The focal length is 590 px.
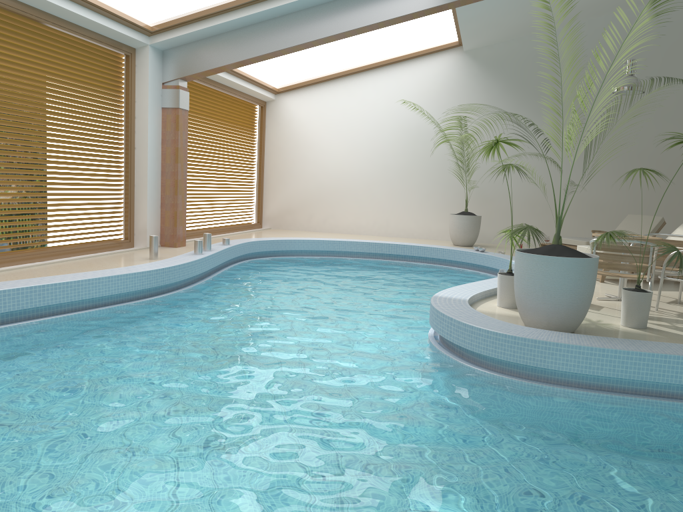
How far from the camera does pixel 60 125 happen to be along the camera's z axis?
7.83 m

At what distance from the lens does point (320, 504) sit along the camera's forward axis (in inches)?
100

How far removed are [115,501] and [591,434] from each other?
2.60 m

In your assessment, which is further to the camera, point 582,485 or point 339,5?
point 339,5

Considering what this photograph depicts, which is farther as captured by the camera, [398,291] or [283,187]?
[283,187]

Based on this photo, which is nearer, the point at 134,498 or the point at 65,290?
the point at 134,498

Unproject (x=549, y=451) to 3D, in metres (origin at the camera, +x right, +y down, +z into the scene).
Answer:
(1.13, 1.06, 3.20)

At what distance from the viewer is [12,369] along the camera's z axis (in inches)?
161

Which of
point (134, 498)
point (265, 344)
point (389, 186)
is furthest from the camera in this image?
point (389, 186)

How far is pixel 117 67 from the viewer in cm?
885

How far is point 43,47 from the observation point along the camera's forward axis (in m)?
7.38

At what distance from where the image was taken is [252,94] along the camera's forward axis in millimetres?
13043

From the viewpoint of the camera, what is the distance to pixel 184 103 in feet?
30.6

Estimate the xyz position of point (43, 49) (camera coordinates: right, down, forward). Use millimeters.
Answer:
(-3754, -2596, 7439)

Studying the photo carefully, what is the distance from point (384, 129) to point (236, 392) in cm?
1041

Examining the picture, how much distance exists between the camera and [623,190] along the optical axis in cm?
1234

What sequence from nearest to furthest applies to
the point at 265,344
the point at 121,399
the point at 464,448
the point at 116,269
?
the point at 464,448 < the point at 121,399 < the point at 265,344 < the point at 116,269

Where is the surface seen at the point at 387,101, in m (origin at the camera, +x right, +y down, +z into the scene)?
(1.03, -3.50, 13.34)

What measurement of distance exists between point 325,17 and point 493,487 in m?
7.36

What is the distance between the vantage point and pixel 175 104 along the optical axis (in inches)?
363

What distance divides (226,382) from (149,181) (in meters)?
5.87

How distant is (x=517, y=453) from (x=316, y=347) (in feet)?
7.28

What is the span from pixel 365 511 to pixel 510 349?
2.24 meters
